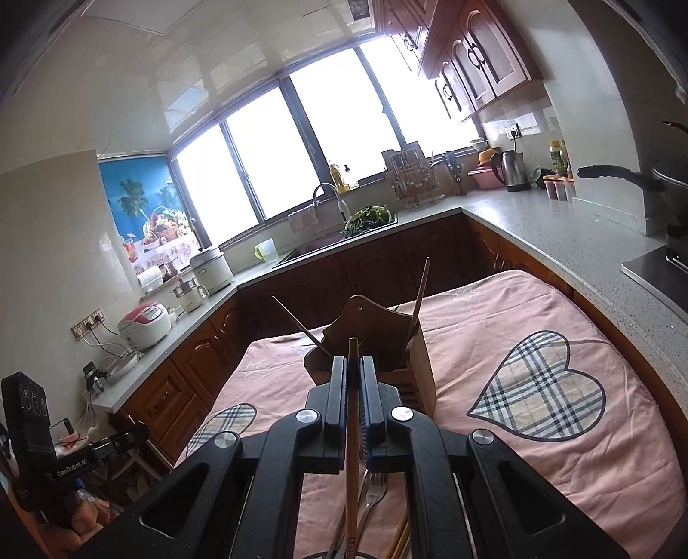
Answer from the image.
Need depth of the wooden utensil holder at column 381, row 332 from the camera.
0.341m
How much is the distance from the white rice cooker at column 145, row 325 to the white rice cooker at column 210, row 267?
0.696m
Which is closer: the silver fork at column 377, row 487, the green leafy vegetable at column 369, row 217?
the silver fork
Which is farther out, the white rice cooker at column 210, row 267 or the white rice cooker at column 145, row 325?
the white rice cooker at column 210, row 267
